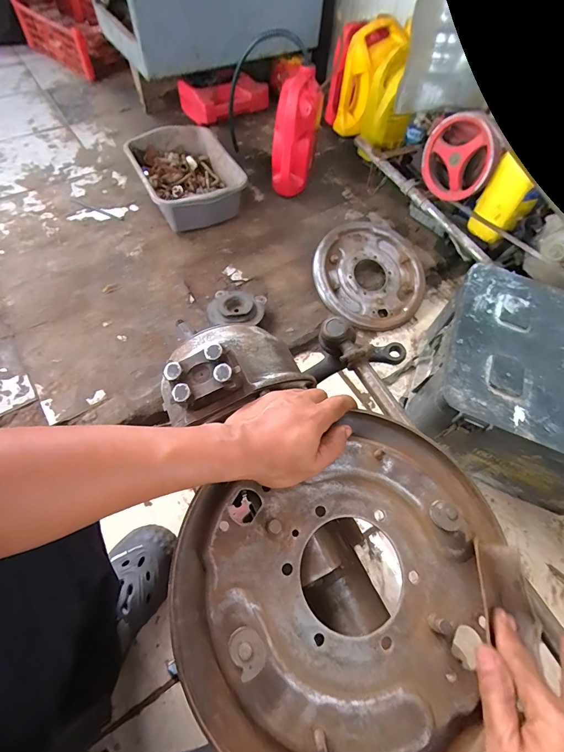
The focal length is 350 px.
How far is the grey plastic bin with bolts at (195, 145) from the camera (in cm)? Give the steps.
Endpoints: (164, 126), (219, 224)
Real span ≈ 32.3 cm
Span in the image = √((219 − 164)² + (224 − 126)²) = 112 px
Depth = focal length × real span / span in the image = 350 × 32.3 / 112 = 100.9 cm
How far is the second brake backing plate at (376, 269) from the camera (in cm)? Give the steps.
Endpoints: (313, 276), (425, 276)
Real span ≈ 29.2 cm
Span in the image = 425 − 313 = 112 px
Depth = focal length × real span / span in the image = 350 × 29.2 / 112 = 91.2 cm
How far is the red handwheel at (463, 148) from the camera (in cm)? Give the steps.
Endpoints: (459, 112), (459, 201)
Real span ≈ 21.1 cm
Span in the image = 201 − 112 = 89 px
Depth = focal length × real span / span in the image = 350 × 21.1 / 89 = 83.0 cm
